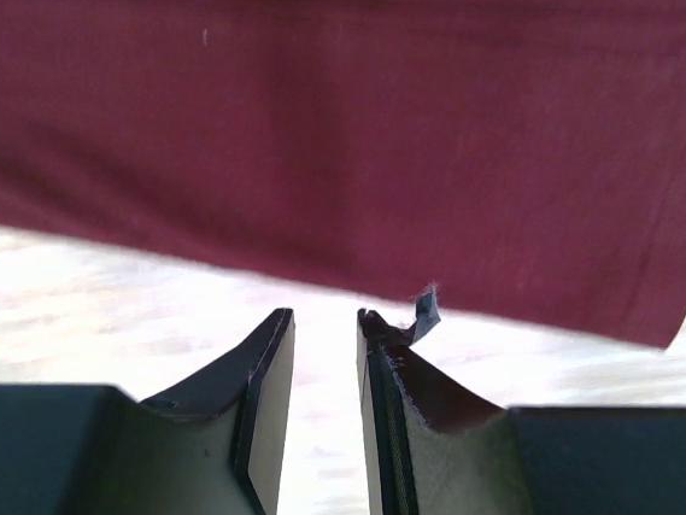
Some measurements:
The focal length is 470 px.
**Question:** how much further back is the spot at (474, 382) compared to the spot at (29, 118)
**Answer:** Around 3.9 centimetres.

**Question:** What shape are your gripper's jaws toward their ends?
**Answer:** They taper to narrow, pointed tips.

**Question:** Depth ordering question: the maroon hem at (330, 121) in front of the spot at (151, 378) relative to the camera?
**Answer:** Yep.

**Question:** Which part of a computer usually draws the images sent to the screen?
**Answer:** The graphics processor (GPU).

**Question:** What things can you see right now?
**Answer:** I can see a maroon cloth, a pale surface, my two gripper jaws and a small torn grey scrap on the right jaw's tip.

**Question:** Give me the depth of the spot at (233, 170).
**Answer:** Around 19.5 centimetres.

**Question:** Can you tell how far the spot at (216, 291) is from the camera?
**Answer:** Around 21.9 centimetres.

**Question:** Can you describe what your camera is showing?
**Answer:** A piece of maroon cloth lies across a pale, faintly streaked surface, with the two dark jaws of my gripper reaching in from the bottom of the view.

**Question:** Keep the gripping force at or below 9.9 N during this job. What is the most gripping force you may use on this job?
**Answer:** I may use at most 9.9 N.

